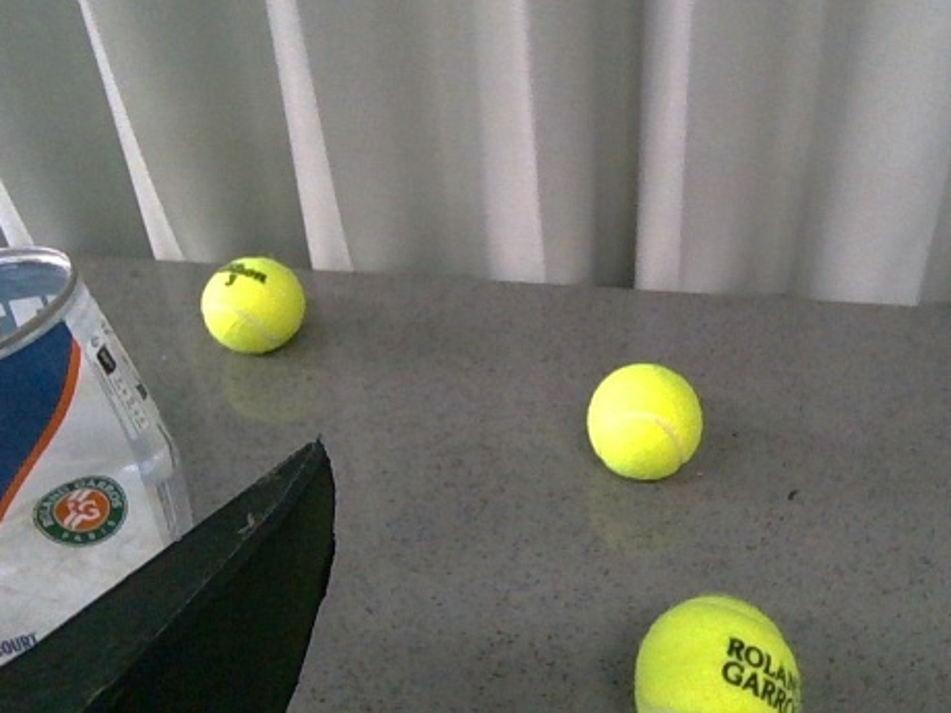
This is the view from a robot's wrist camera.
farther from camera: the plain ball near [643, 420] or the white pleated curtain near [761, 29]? That would be the white pleated curtain.
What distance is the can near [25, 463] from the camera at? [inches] 9.3 in from the camera.
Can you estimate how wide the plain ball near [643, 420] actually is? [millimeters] Around 67 mm across.
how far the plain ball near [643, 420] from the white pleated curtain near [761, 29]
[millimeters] Just about 301 mm.
